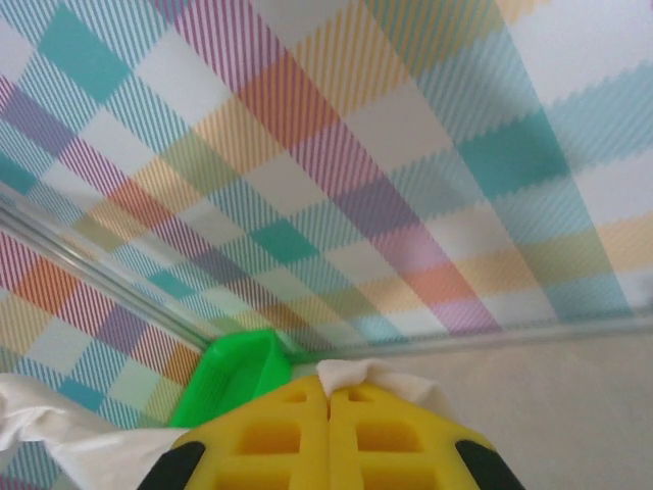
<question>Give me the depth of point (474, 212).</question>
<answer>49 cm</answer>
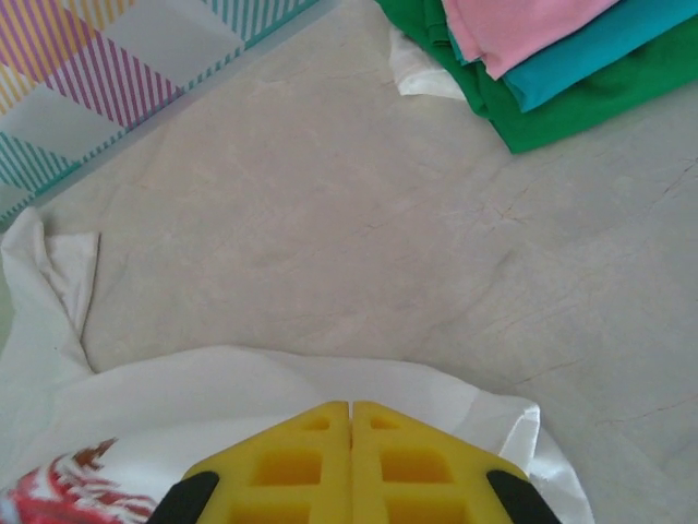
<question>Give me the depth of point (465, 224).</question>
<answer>27 cm</answer>
